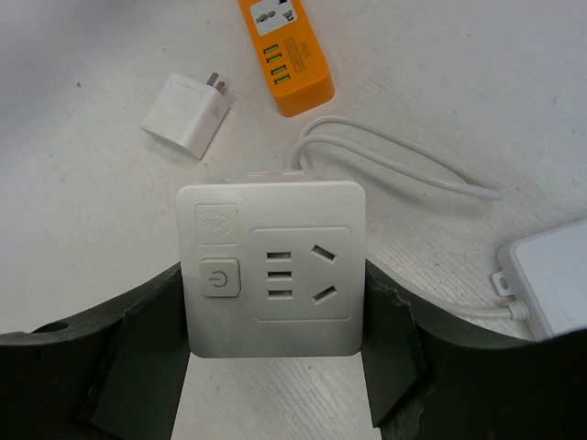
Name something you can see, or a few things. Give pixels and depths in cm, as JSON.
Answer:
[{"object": "white plug", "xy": [188, 115], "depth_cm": 29.2}, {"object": "orange strip", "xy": [286, 50], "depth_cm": 28.2}, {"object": "white socket cube", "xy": [271, 220], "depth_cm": 11.0}]

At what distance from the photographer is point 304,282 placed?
11.3 centimetres

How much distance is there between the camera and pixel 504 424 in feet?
0.163

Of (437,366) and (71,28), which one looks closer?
(437,366)

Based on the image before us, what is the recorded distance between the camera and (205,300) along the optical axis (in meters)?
0.114

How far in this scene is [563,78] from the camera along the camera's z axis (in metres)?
0.255

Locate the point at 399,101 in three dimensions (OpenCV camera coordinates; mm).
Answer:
(83, -98, 282)

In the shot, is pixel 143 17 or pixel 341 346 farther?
pixel 143 17

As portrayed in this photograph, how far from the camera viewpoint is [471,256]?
0.803 feet

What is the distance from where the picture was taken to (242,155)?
307 mm

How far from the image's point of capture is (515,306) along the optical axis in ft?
0.710

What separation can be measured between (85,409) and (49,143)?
38.7 cm

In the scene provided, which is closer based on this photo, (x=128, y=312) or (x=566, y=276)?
(x=128, y=312)

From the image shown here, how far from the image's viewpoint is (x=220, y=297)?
11.4cm

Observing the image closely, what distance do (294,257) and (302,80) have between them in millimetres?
202

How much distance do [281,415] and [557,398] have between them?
245 millimetres

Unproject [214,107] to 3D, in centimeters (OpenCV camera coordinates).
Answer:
(-6.6, -9.8, 29.9)

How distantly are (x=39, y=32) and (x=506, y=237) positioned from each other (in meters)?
0.522
